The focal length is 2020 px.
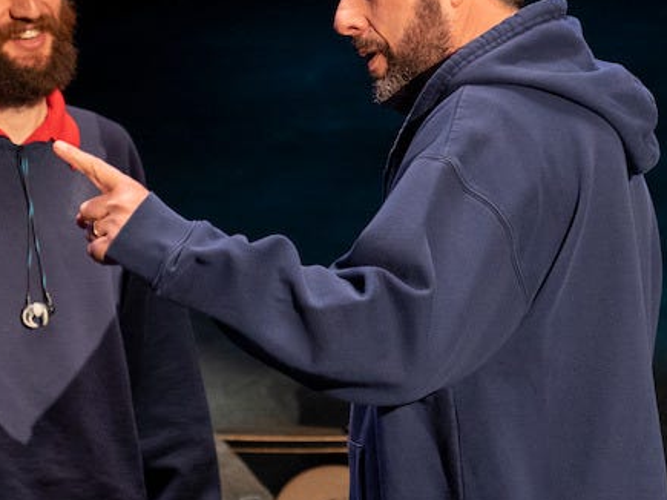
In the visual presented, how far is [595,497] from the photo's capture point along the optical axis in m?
2.52

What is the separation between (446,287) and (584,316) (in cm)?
25

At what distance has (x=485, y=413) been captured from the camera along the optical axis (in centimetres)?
250

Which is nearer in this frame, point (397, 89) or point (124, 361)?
point (397, 89)

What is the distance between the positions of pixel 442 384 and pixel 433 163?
10.6 inches

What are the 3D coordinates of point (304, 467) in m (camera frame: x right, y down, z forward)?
(-0.07, 0.55, 5.11)

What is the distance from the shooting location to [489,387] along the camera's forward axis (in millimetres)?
2505

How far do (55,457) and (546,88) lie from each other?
45.7 inches

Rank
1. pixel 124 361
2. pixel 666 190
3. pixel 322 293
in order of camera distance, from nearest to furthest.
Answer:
1. pixel 322 293
2. pixel 124 361
3. pixel 666 190

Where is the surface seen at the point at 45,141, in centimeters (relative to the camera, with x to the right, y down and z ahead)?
(-50, -19, 350)

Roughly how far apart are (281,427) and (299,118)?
4.45 ft

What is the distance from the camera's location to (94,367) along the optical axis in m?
3.39

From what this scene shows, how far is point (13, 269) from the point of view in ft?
11.0

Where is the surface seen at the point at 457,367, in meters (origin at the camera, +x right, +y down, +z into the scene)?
(0.15, 0.14, 2.42)

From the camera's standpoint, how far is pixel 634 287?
8.46 feet

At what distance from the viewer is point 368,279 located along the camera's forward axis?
93.7 inches

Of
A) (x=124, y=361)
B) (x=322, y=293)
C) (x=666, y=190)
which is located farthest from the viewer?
(x=666, y=190)

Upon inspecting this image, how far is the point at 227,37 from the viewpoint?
21.9ft

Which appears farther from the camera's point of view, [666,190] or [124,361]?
[666,190]

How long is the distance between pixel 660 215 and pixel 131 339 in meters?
2.37

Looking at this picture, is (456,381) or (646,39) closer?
(456,381)

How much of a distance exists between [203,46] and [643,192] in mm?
4034

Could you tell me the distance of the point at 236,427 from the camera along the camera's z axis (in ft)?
17.2
